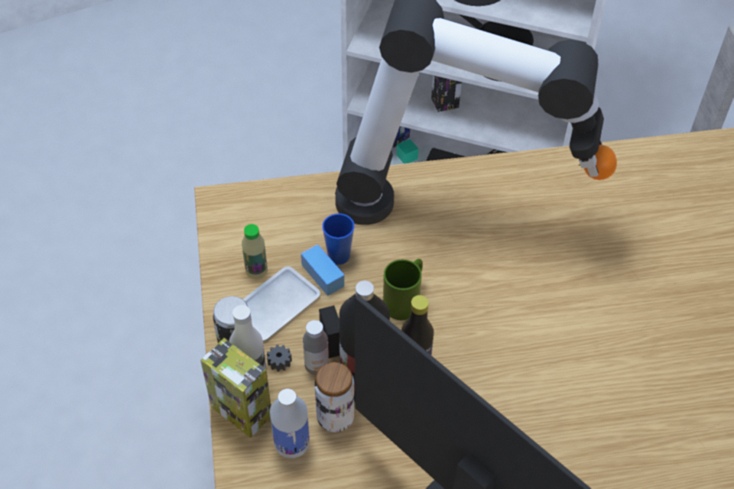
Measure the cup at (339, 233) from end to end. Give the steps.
True size ≈ 10.2 cm
Edges: (335, 214), (345, 262)
Size in pixels = √((345 − 335)² + (262 − 214)²) = 49 px
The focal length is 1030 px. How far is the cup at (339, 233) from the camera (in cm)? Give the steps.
Distance = focal length × true size / size in pixels = 1030 × 10.2 / 49 = 214.4 cm
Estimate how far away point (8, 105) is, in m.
3.679
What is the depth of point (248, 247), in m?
2.035
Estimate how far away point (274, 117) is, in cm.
365.2
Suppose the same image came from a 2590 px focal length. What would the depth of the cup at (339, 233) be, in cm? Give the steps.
Distance = focal length × true size / size in pixels = 2590 × 10.2 / 49 = 539.1 cm
